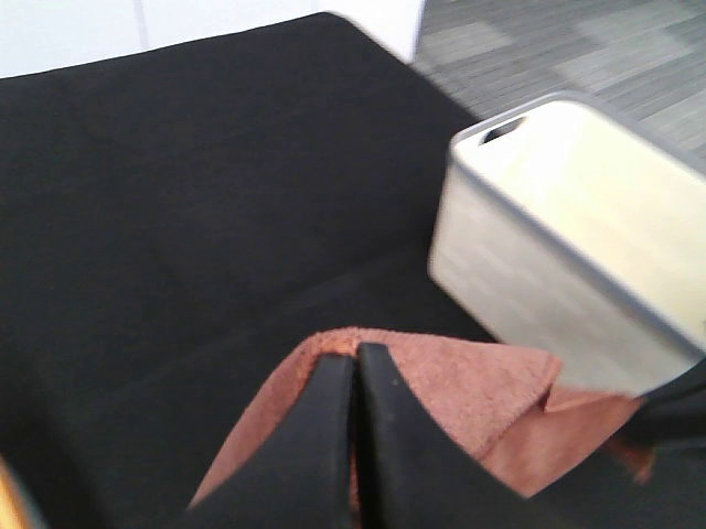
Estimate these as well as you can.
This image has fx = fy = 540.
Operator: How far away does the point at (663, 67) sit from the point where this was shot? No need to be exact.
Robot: 96 inches
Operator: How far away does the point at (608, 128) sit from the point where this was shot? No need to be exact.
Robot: 25 inches
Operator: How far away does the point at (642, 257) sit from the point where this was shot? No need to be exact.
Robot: 26 inches
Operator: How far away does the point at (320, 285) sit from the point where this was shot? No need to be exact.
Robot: 27 inches
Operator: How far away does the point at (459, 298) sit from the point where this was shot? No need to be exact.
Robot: 26 inches
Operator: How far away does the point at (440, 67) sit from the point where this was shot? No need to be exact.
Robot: 89 inches
